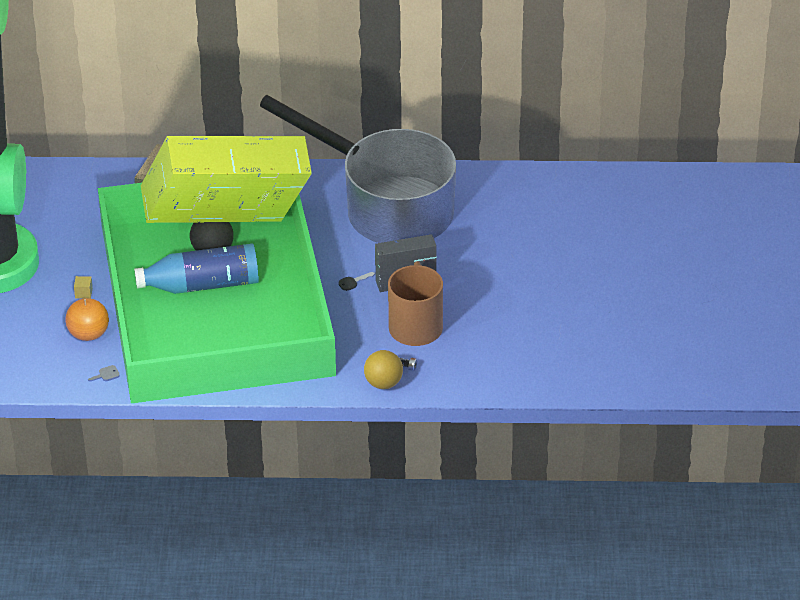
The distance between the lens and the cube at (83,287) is 13.9 feet.
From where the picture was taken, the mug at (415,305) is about 13.5 feet away.
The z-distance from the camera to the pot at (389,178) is 14.6 feet.
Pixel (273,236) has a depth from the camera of 14.3 feet.
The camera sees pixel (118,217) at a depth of 14.3 feet.
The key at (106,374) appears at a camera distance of 13.6 feet.
